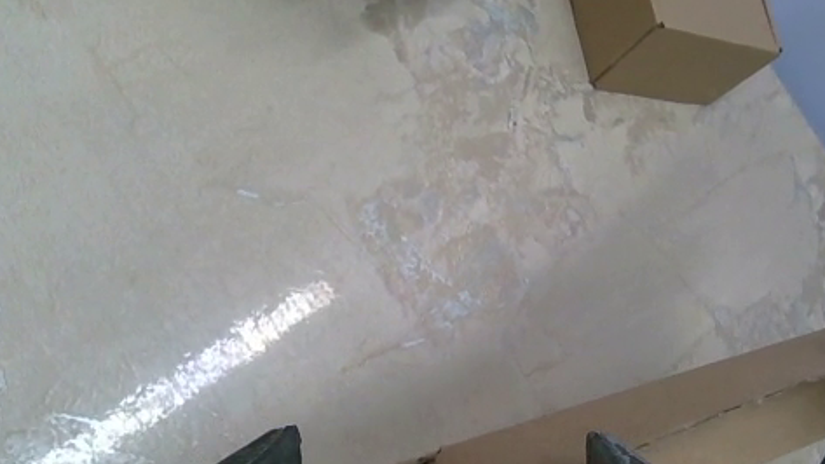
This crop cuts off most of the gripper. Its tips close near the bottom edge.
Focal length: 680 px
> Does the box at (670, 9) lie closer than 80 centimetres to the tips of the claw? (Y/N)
Y
